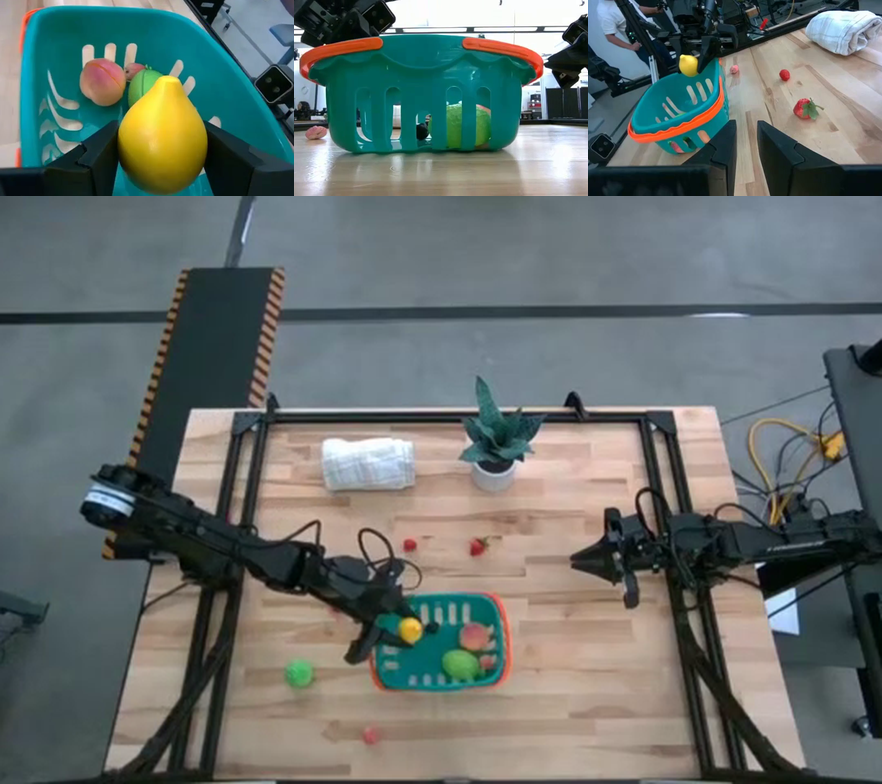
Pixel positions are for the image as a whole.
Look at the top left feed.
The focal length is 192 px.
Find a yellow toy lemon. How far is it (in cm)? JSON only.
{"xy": [163, 142], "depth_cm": 8.0}
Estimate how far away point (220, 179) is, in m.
0.080
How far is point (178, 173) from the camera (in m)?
0.081
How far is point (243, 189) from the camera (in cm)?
6.5
